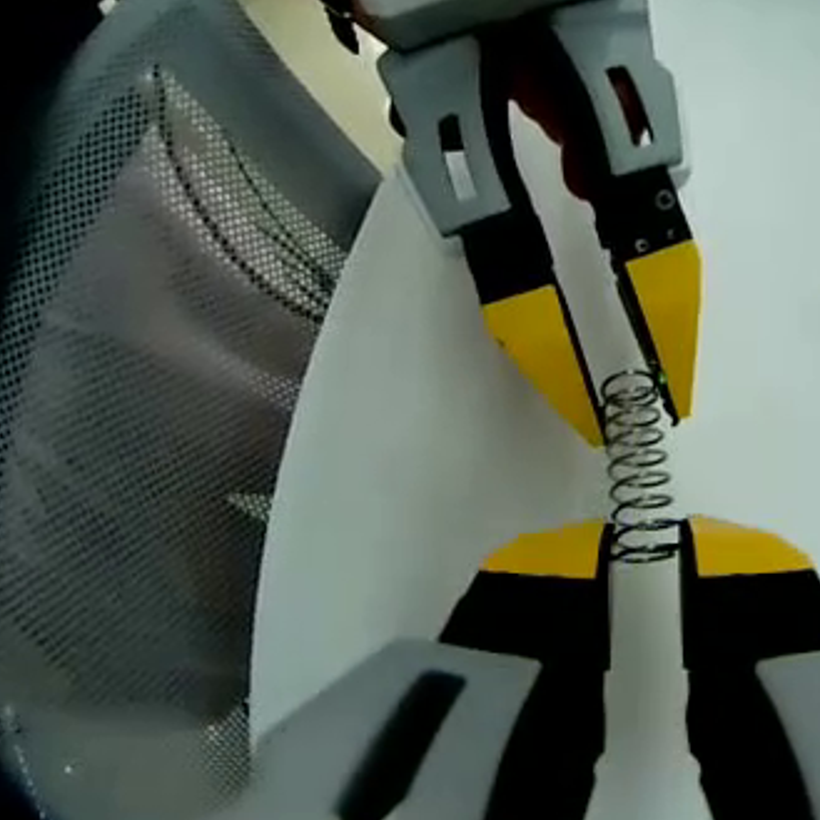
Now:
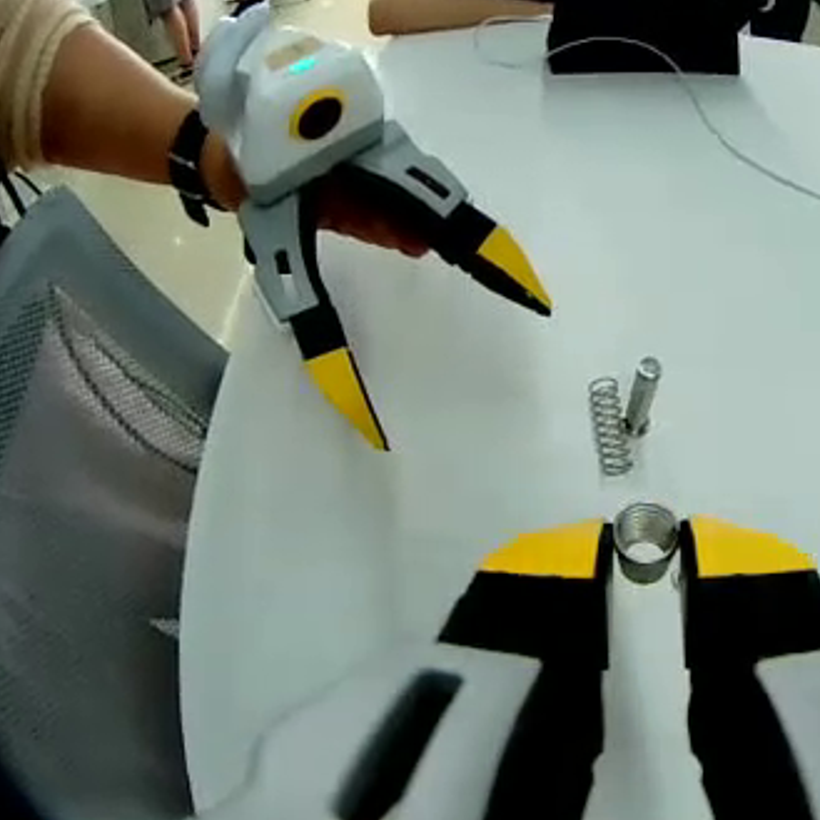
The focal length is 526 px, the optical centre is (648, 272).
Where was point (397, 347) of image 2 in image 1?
hidden
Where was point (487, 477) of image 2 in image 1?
[728, 335]
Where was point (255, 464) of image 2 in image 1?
[411, 304]
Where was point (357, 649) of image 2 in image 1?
hidden
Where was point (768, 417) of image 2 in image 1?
out of view
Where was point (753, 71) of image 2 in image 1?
out of view
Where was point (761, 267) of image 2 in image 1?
out of view
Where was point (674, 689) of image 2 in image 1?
out of view
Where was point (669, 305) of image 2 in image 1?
out of view
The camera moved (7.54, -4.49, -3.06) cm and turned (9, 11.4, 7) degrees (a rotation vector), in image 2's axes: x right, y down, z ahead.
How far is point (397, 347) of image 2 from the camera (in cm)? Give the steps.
Same point in image 1: hidden, so can't triangulate
Depth: about 28.2 cm
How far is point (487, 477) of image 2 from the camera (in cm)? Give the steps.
Same point in image 1: (728, 335)
Lens distortion: too large to triangulate
Depth: about 23.9 cm
